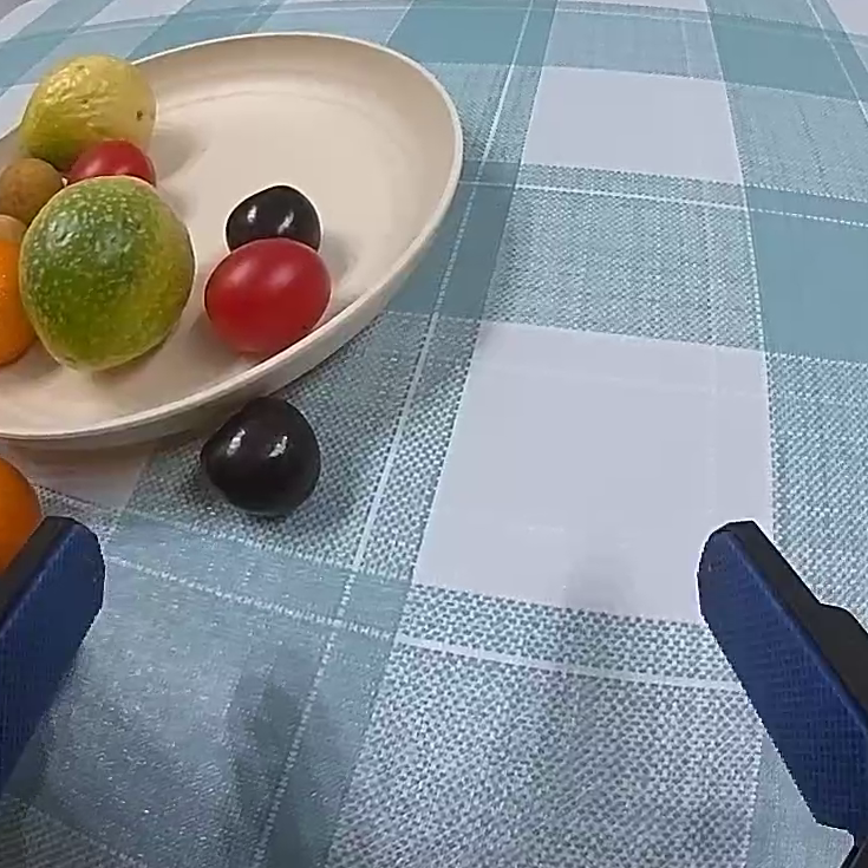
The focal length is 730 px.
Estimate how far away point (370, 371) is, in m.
0.188
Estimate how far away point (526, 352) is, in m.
0.185
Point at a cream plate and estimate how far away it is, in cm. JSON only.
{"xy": [338, 118], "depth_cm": 25.9}
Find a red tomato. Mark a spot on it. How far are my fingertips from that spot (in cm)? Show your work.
Where the fingertips would meet: pixel (407, 531), depth ~ 12.9 cm
Red tomato: pixel (265, 294), depth ~ 17.3 cm
Forward = object depth - fingertip depth = 17.3 - 12.9 = 4.4 cm
Right of the fingertips ~ -3.4 cm
Down from the fingertips ~ -4.5 cm
Straight-line distance = sqrt(forward**2 + right**2 + down**2) = sqrt(4.4**2 + (-3.4)**2 + (-4.5)**2) = 7.2 cm
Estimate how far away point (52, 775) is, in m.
0.122
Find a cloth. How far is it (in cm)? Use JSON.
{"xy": [423, 746], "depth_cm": 12.3}
